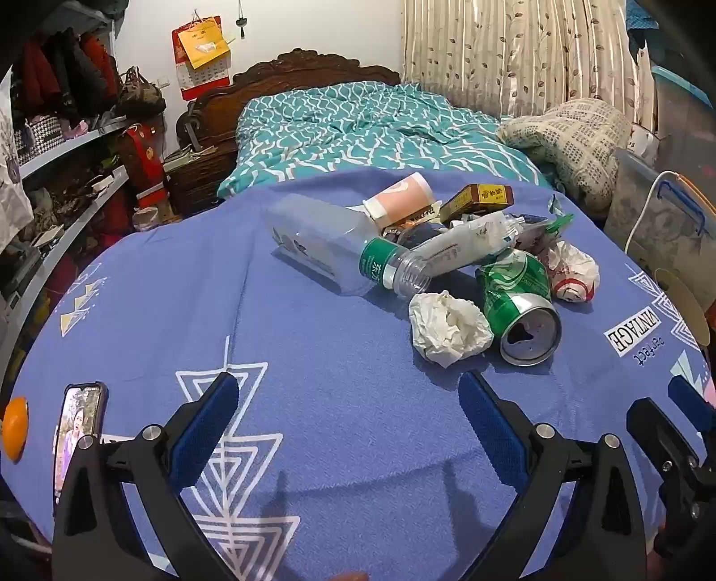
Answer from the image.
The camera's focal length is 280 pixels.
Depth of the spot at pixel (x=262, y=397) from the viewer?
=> roughly 18.7cm
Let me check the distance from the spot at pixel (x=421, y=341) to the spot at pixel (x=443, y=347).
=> roughly 2.1cm
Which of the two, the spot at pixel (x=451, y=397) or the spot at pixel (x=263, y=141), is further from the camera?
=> the spot at pixel (x=263, y=141)
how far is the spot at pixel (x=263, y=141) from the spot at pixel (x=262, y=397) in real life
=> roughly 96.9cm
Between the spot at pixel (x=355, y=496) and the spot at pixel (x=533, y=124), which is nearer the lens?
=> the spot at pixel (x=355, y=496)
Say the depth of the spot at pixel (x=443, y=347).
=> roughly 17.3cm
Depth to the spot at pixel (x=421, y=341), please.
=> roughly 19.0cm
